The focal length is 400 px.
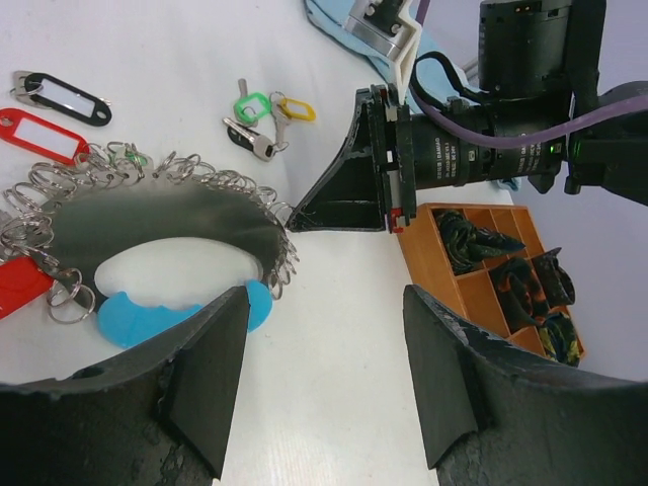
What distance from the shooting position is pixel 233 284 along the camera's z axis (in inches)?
11.43

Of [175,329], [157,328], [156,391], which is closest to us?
[156,391]

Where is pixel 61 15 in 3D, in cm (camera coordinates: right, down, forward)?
(-18.6, -15.7, 27.1)

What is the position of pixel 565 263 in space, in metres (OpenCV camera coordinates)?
(0.464, 0.042, 0.773)

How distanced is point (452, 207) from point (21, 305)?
1.366 ft

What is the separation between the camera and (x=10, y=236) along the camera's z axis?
8.15 inches

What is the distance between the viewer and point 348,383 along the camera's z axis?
0.333 m

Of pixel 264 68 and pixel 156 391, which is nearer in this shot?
pixel 156 391

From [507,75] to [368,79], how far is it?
1.055 ft

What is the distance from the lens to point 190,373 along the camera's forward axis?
8.6 centimetres

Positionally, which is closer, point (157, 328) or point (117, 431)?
point (117, 431)

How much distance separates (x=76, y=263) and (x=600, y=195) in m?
0.835

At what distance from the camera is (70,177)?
0.238 meters

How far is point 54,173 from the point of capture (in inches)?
9.16

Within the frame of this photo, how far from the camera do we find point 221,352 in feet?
0.361

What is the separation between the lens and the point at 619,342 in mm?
710

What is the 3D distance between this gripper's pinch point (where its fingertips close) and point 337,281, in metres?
0.218

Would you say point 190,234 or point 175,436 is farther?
point 190,234

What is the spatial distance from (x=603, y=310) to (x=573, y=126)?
638mm

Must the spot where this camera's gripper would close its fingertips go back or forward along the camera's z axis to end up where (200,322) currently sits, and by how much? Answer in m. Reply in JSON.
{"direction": "back", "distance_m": 0.043}

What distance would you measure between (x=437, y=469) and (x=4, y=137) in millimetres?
271

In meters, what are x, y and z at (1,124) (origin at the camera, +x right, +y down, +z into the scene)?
(-0.187, -0.067, 0.222)

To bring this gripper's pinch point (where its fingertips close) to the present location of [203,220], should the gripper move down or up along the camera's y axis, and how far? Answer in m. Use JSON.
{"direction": "up", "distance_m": 0.035}

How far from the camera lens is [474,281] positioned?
0.487m

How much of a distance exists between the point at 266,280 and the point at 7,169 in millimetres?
175

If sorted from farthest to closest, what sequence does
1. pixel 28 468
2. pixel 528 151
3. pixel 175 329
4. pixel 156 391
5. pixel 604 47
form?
pixel 604 47 → pixel 528 151 → pixel 175 329 → pixel 156 391 → pixel 28 468

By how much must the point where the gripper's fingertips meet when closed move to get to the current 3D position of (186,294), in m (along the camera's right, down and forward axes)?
(-0.093, 0.015, 0.114)
